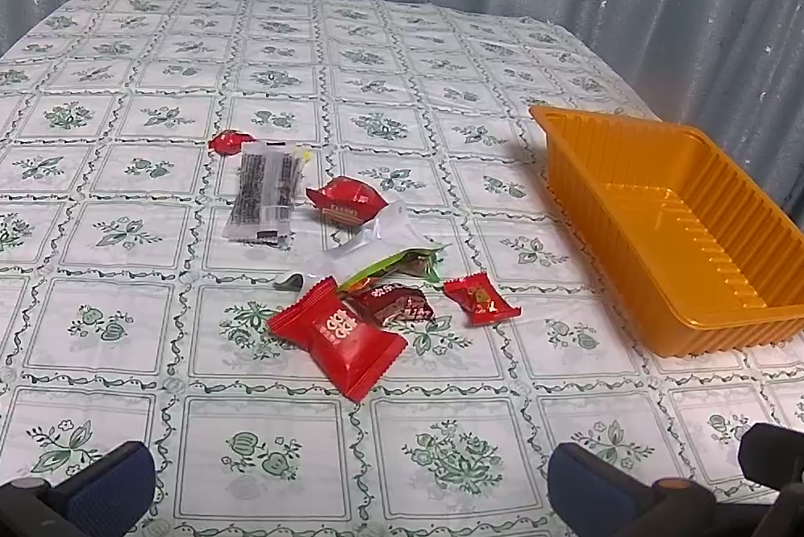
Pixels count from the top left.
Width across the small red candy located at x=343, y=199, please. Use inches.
Width-wise, the small red candy located at x=343, y=199 comes in at 1.5 inches.
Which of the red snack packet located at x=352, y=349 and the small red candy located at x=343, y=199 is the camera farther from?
Measured from the camera, the farther of the red snack packet located at x=352, y=349 and the small red candy located at x=343, y=199 is the small red candy.
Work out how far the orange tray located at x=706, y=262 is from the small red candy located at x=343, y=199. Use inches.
Measured in 3D, the distance from the orange tray located at x=706, y=262 to the small red candy located at x=343, y=199 is 13.0 inches.
